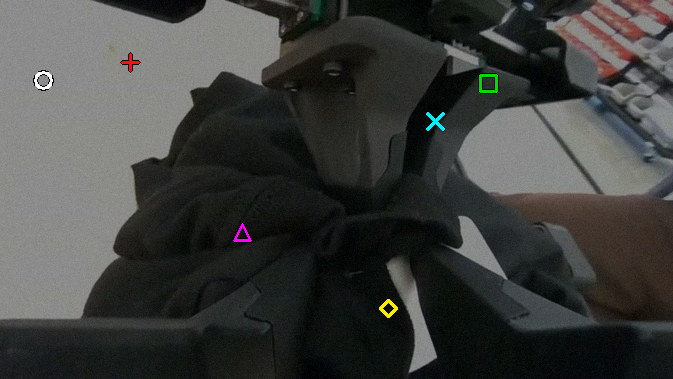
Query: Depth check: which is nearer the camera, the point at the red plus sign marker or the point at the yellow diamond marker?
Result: the point at the yellow diamond marker
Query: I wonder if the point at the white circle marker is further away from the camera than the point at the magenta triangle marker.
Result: yes
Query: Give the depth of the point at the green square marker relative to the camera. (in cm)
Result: about 10.3 cm
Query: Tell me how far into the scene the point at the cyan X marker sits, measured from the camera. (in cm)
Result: about 10.4 cm
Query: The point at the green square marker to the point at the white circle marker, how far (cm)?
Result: about 26.0 cm
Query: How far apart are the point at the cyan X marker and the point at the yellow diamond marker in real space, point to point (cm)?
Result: about 5.7 cm
